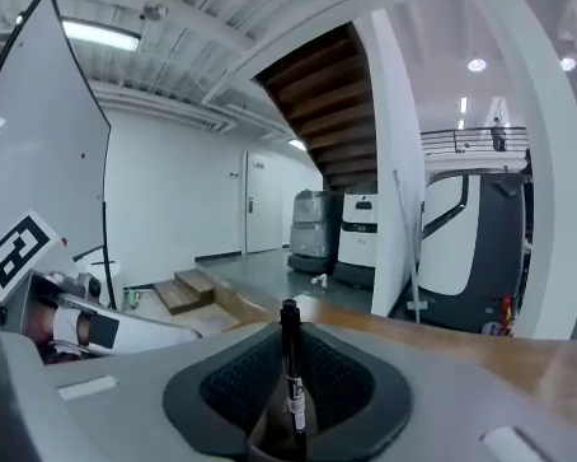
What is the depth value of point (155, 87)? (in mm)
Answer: Roughly 1923 mm
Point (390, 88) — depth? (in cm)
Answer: Roughly 103.7 cm
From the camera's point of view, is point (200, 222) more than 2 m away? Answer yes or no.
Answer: Yes
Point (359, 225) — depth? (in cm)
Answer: Roughly 178.5 cm
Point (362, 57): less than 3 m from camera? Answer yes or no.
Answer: Yes
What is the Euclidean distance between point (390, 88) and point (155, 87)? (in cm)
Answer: Roughly 282.7 cm
